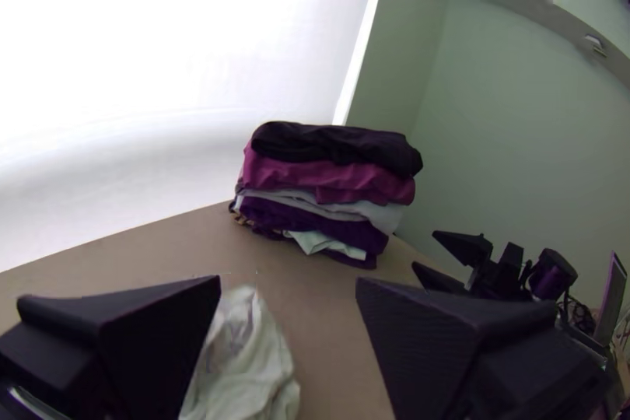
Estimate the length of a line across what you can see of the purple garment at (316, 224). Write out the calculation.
Real span ≈ 29.3 cm
Opposite edges: (240, 207), (387, 241)
Span in the image = √((387 − 240)² + (241 − 207)²) = 151 px
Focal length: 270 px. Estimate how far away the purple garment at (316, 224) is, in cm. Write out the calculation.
Distance = focal length × real span / span in the image = 270 × 29.3 / 151 = 52.4 cm
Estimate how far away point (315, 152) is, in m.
0.46
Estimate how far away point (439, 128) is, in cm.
139.8
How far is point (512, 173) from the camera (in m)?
1.13
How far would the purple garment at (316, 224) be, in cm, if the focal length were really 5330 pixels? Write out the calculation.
Distance = focal length × real span / span in the image = 5330 × 29.3 / 151 = 1034.2 cm
